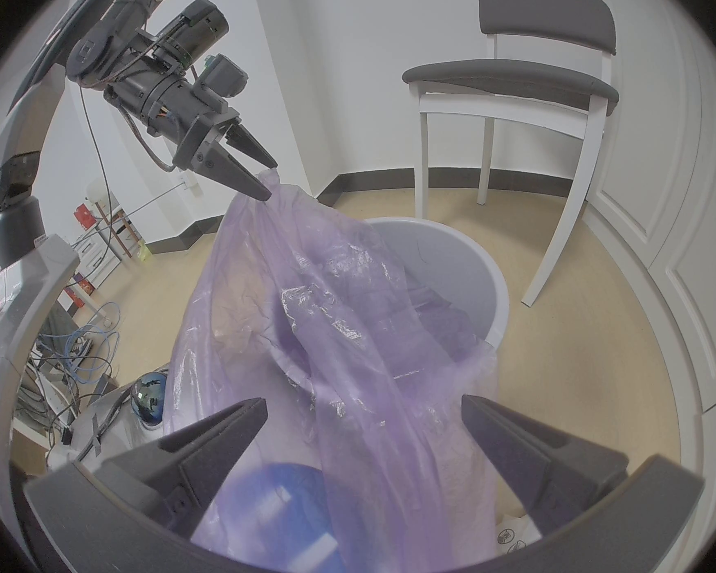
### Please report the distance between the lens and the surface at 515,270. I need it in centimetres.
47.2 cm

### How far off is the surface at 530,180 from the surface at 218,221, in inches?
58.8 in

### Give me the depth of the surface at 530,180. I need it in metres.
0.698 m

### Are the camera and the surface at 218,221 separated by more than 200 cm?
no

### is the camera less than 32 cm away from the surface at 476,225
no

